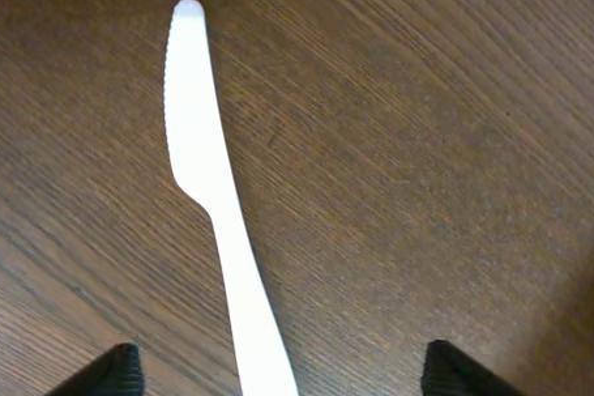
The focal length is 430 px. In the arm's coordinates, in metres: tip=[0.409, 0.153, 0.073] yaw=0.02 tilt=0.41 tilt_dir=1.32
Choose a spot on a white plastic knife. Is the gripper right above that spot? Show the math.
White plastic knife: at (221, 200)
Where the gripper would land: (260, 283)
Offset right in the picture ≈ -0.016 m
Offset up in the picture ≈ 0.034 m
Picture right, in the arm's axes = (cos(yaw), sin(yaw)) = (cos(0.02), sin(0.02)) = (1.000, 0.020)
Picture up, in the arm's axes = (-sin(yaw), cos(yaw)) = (-0.020, 1.000)
Move = offset right × picture right + offset up × picture up = -0.016 × (1.000, 0.020) + 0.034 × (-0.020, 1.000) = (-0.017, 0.034) m
Goal = tip + move = (0.409, 0.153) + (-0.017, 0.034) = (0.392, 0.187) m
Length of the move = √((-0.017)² + 0.034²) = 0.038 m
Lined up (within 0.02 m)? 0.038 ≥ 0.02, so no
